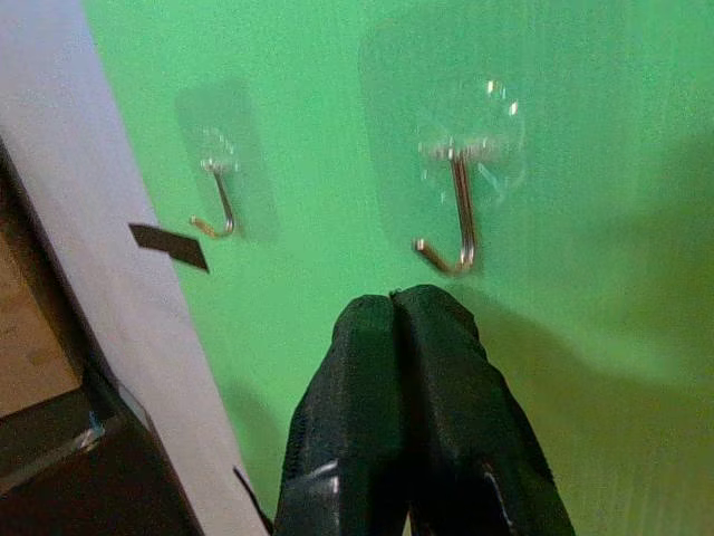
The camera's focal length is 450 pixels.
> please estimate depth for the bare hook seen at (465,223)
roughly 9.5 centimeters
> Please estimate how far the bare hook seen at (465,223) lies from pixel (385,35).
roughly 4.3 centimeters
> the camera and pixel (425,359) less than 17 centimeters apart? Return a boolean.
true
> At what distance from the camera does pixel (279,275) appear?
roughly 16.4 centimeters
> Pixel (134,158) or pixel (581,252), which one's closer?
pixel (581,252)
> Measure how far pixel (134,158) and pixel (425,359) are from each other.
roughly 21.3 centimeters
